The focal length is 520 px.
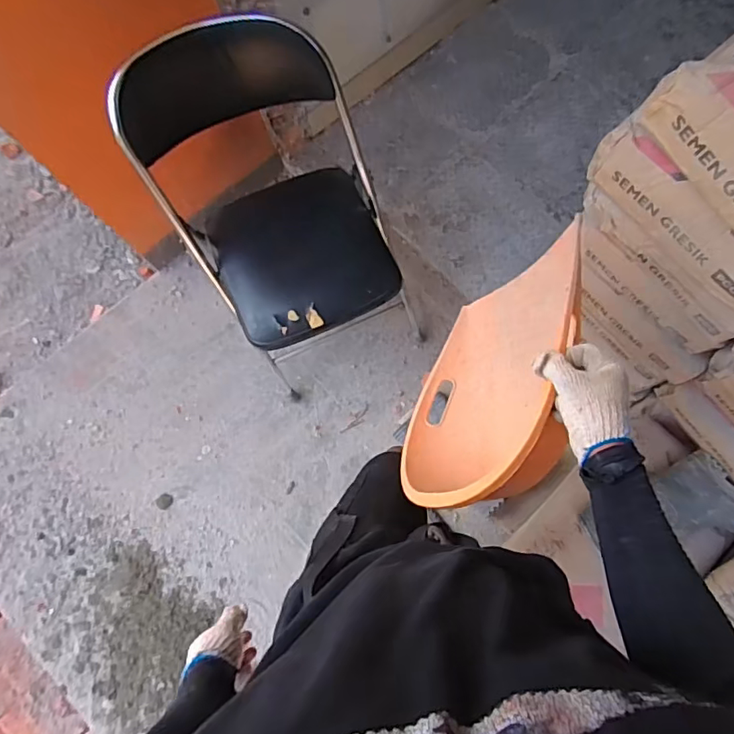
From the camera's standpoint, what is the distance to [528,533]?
4.020ft

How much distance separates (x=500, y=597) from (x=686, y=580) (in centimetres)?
19.0

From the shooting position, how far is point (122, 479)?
166.9 centimetres

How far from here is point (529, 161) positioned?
1.777 metres

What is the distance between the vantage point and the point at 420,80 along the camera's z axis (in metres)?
1.855

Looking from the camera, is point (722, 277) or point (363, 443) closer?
point (722, 277)

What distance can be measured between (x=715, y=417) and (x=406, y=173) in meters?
1.248

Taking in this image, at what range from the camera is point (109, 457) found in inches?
66.68

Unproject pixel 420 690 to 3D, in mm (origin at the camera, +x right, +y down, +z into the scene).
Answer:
(30, 170, 266)

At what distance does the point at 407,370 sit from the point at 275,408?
1.380 ft

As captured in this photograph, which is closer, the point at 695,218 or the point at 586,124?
the point at 695,218

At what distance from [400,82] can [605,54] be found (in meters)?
0.809

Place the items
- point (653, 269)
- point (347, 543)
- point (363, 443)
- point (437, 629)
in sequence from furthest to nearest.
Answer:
point (363, 443), point (653, 269), point (347, 543), point (437, 629)

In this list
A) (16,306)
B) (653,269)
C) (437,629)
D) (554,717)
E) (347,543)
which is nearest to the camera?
(554,717)

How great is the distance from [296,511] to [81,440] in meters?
0.691

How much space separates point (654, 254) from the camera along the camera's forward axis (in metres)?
0.823

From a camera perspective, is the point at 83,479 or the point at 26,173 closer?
the point at 83,479

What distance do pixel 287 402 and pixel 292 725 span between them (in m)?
1.407

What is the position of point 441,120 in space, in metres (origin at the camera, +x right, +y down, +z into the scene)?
(0.276, -0.868, 1.824)

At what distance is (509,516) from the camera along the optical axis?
140.9 centimetres

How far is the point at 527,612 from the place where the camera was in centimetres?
36.9

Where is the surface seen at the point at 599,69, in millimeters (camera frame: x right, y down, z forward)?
(883, -1117, 1853)

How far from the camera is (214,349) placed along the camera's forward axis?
175.3 cm
